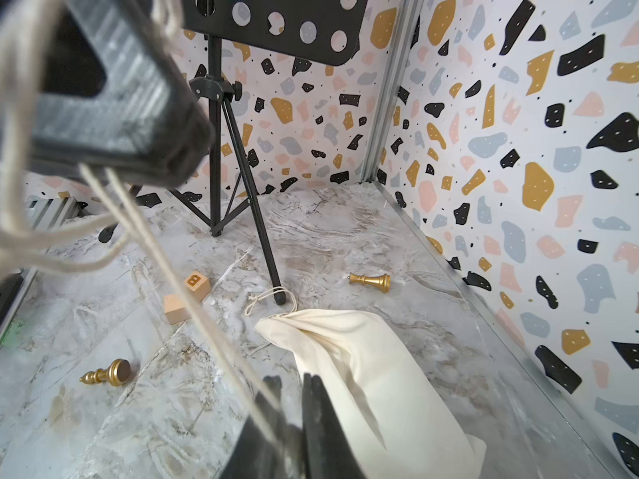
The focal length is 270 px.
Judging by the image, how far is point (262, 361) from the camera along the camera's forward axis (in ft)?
1.188

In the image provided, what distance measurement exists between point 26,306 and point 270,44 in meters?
0.506

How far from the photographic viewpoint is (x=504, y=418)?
1.173ft

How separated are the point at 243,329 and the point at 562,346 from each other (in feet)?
1.463

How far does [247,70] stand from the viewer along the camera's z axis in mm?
529

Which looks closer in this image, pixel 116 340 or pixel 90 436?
pixel 90 436

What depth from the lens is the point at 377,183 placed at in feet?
2.481

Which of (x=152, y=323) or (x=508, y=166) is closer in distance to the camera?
(x=152, y=323)

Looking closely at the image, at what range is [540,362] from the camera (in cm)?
43.1

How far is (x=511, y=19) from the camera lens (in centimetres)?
39.9

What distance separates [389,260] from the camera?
1.728 ft

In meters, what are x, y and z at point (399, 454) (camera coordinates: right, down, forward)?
(0.068, 0.174, 0.241)

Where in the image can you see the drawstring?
[183, 286]

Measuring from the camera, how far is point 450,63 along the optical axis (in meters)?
0.495

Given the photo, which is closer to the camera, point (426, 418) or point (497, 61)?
point (426, 418)

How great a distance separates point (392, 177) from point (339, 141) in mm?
158

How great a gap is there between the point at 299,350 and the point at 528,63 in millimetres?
462

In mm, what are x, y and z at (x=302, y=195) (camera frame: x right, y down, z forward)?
(-44, -99, 644)
